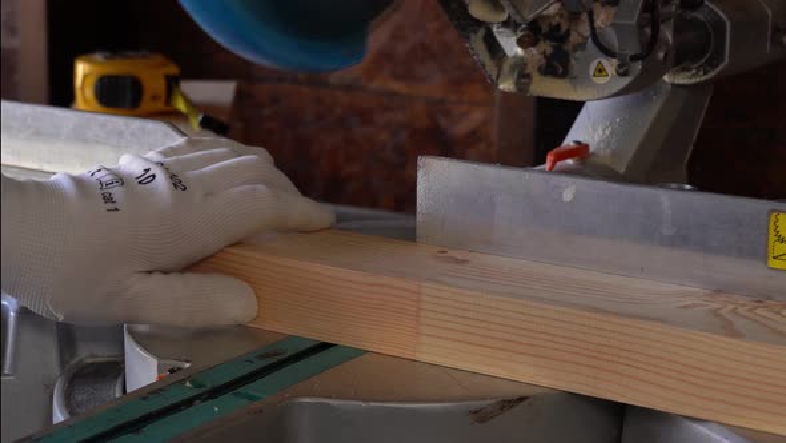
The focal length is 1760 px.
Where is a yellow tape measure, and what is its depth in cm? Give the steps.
Pixel: (135, 87)
Edges: (73, 70), (225, 124)
Size in pixels = √((225 − 73)² + (124 − 70)²) = 161 px
True size ≈ 11.0 cm
Distance from the camera = focal length × true size ÷ size in pixels = 1760 × 11.0 ÷ 161 = 120.2 cm
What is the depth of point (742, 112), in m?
1.184
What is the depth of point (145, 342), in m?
0.814
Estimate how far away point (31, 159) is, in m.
0.992
